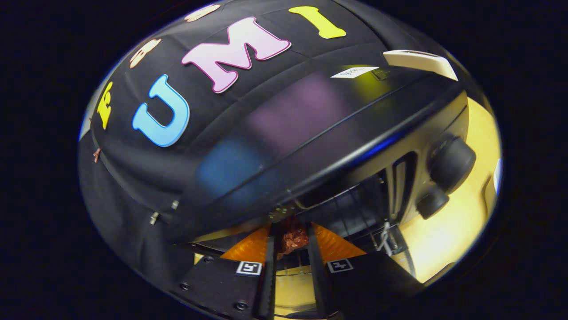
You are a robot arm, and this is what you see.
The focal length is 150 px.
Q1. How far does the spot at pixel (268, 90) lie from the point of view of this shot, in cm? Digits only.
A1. 44.8

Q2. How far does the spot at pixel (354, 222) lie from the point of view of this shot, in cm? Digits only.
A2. 17.1

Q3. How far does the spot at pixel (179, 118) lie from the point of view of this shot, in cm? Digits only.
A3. 43.7

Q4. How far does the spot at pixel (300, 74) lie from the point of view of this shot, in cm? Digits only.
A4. 42.1

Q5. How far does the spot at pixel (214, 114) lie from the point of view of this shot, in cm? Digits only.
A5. 46.8

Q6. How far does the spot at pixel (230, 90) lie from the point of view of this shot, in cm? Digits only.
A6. 42.6

